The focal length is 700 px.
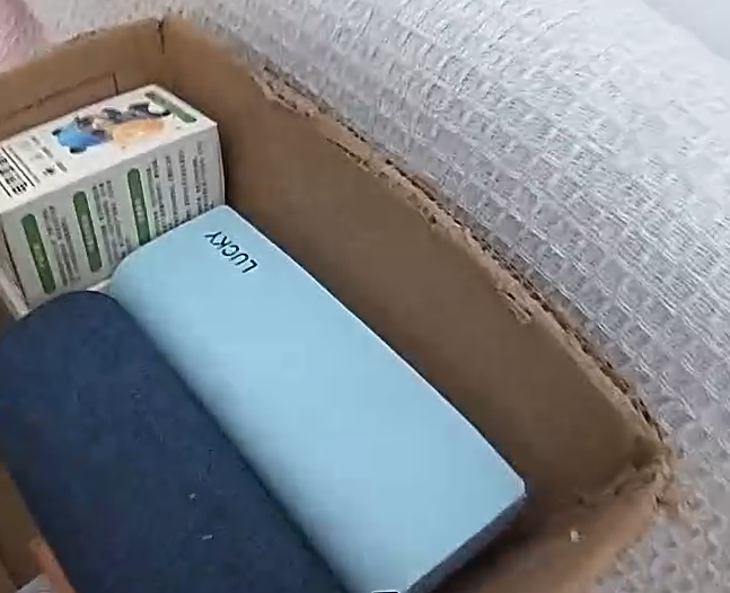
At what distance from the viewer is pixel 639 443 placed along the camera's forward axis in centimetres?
16.9

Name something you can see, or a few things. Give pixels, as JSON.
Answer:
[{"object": "pink-and-white waffle blanket", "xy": [603, 141]}]

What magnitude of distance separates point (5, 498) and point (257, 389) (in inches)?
7.22

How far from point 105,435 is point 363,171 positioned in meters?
0.11

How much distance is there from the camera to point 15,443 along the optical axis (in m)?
0.19

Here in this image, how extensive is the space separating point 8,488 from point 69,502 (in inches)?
5.87

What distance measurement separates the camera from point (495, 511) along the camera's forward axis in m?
0.18

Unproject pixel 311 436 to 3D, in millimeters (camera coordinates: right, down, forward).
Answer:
(-15, 39, 191)

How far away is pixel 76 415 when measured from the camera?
0.19m

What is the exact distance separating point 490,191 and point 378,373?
0.211 ft

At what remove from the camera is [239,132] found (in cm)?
23.7

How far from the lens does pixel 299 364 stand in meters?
0.21

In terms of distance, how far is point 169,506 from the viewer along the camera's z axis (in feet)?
0.58

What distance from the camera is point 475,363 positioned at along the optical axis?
0.666ft

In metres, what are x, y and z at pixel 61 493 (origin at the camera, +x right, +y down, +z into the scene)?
(-0.088, 0.056, 0.183)
